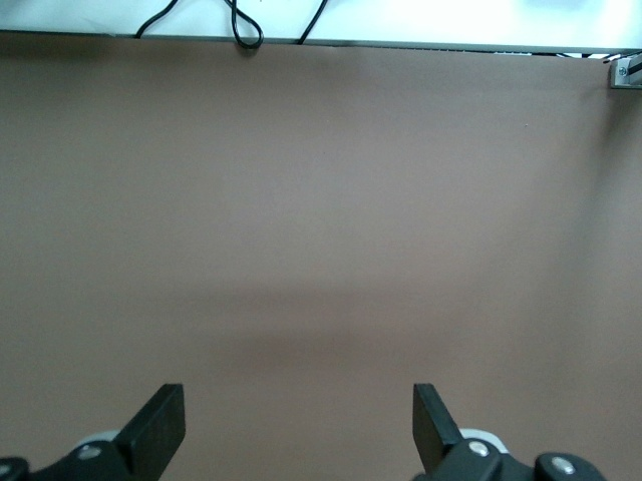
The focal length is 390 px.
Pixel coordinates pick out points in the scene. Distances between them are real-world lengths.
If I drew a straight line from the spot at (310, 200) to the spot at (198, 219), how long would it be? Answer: 16.0 cm.
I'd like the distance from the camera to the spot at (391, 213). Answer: 56.0 cm.
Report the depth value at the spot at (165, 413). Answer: 13.3 cm.
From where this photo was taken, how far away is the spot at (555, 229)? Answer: 57.4 cm.
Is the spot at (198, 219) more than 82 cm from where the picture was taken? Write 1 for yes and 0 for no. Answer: 0
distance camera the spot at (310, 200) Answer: 55.3 cm.
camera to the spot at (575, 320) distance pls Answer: 58.1 cm.
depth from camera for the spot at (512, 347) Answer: 57.7 cm.
